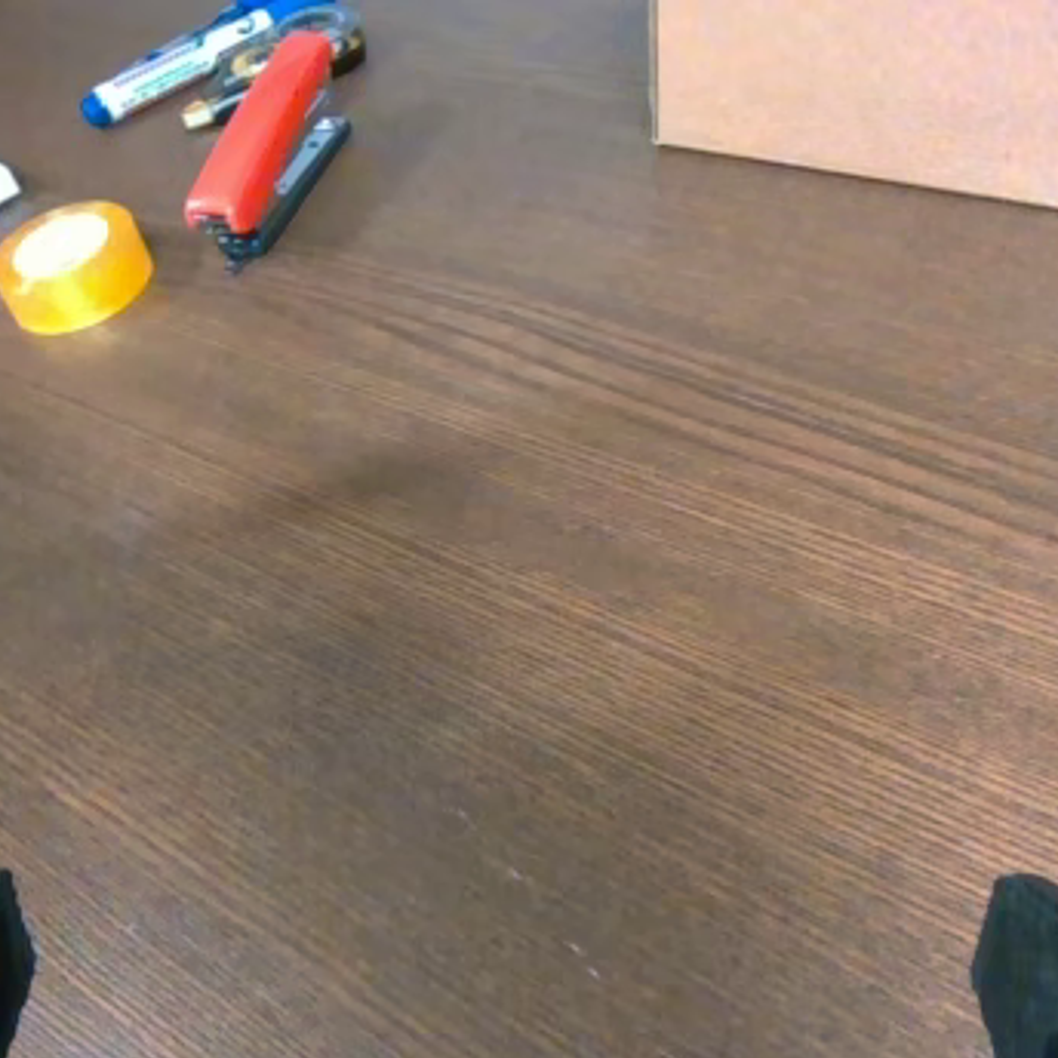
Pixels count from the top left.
If a vertical line swept across the image from left to right, which would it hit last: the red stapler or the yellow tape roll?
the red stapler
If the red stapler were pushed sideways until it fit snugly against the yellow tape roll, which way would it travel in the photo, right or left?
left
